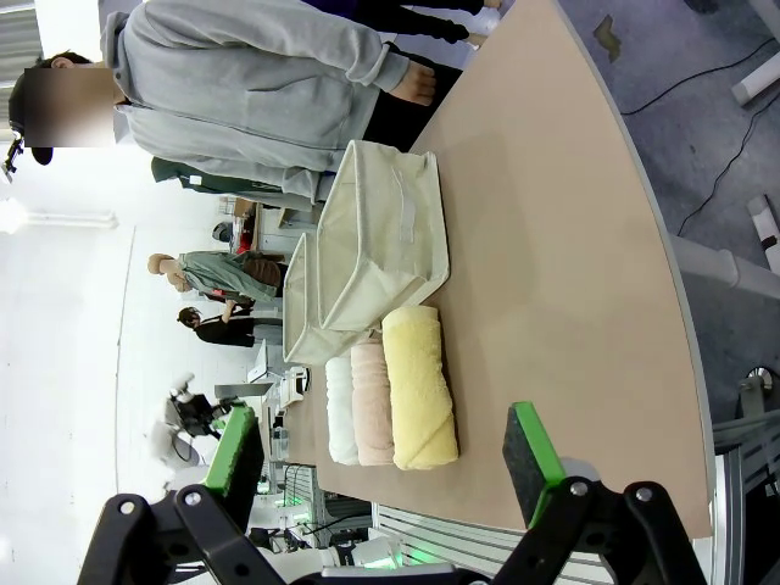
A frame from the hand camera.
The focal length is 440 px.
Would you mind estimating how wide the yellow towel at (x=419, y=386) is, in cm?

7.5 centimeters

